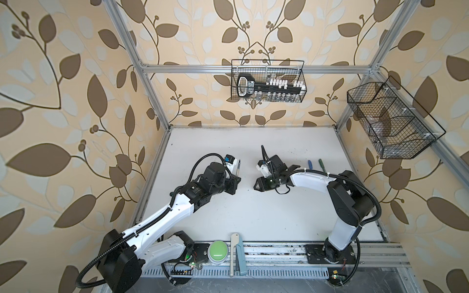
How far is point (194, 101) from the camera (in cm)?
110.0
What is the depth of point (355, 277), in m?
0.69
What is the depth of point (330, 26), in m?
0.80
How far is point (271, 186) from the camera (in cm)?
81.7
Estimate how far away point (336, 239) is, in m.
0.62
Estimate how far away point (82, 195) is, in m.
0.62
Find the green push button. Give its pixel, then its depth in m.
(218, 250), 0.739 m
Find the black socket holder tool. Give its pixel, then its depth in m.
(246, 86), 0.853 m
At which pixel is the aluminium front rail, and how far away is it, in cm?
(265, 255), 75.8 cm
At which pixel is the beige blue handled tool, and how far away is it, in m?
(234, 237), 0.761 m
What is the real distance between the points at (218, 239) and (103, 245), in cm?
46.8
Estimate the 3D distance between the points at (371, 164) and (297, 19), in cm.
81.4
